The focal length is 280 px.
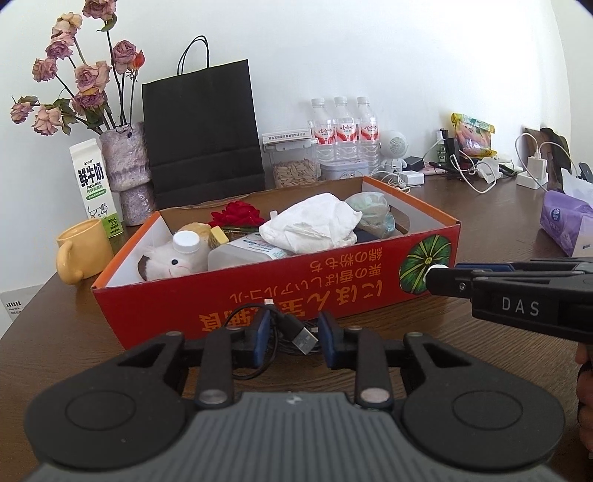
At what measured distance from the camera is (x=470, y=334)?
0.191 metres

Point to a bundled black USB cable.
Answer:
[297, 334]

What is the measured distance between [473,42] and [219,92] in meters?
0.893

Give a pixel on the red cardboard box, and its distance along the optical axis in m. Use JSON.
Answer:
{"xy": [334, 293], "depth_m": 0.220}

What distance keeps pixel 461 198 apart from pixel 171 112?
0.656 metres

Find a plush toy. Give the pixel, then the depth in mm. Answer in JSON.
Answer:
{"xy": [167, 261], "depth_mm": 259}

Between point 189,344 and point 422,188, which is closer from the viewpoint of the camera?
point 189,344

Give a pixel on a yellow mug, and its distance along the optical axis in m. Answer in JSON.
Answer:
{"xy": [83, 250], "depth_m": 0.347}

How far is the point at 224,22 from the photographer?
0.521 metres

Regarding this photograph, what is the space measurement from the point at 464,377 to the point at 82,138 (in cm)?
88.2

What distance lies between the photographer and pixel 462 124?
2.313 ft

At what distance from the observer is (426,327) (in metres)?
0.210

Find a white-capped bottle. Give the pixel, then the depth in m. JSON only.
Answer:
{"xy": [187, 243], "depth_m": 0.267}

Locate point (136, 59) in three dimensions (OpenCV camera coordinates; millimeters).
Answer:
(-289, -344, 356)

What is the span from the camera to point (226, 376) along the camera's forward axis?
68mm

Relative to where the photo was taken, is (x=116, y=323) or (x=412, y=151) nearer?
(x=116, y=323)

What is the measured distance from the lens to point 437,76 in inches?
26.05

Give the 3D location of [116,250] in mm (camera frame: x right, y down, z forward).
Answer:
(-347, 6, 461)

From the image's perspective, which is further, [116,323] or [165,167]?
[165,167]

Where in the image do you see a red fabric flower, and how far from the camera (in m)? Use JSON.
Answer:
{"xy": [237, 215], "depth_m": 0.289}

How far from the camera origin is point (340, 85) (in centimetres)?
64.3

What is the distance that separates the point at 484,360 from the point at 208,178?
1.925 ft

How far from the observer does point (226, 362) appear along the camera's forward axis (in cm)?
7.5
